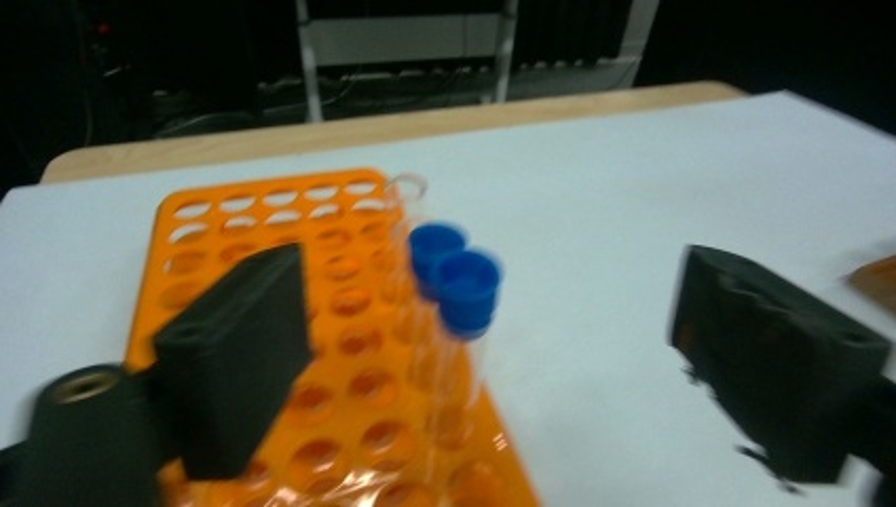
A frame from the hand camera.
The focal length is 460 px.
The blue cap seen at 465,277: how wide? 1.3 centimetres
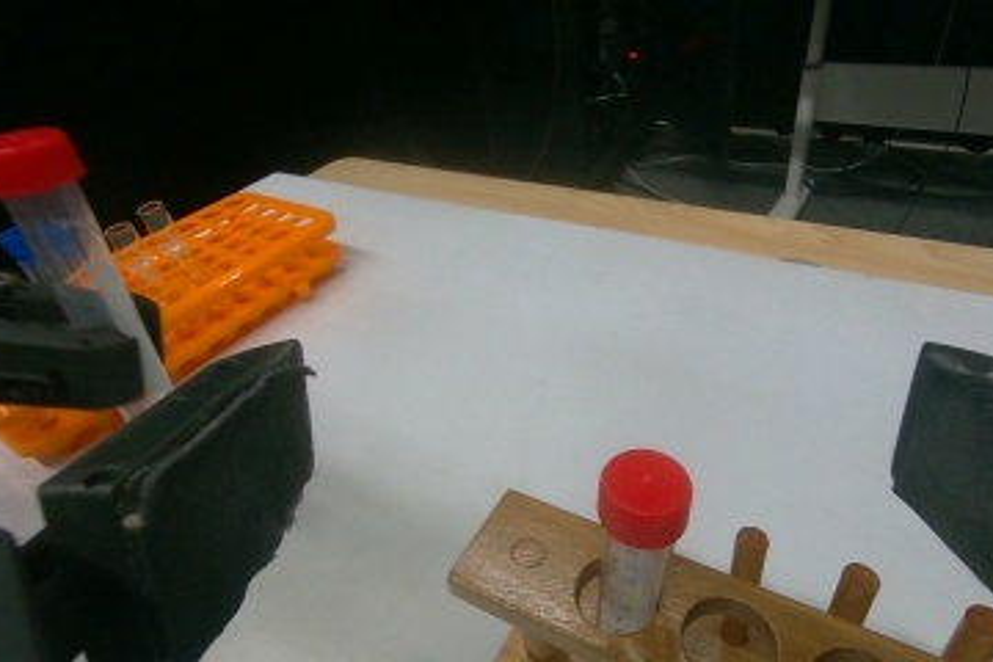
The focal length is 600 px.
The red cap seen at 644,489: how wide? 1.9 centimetres
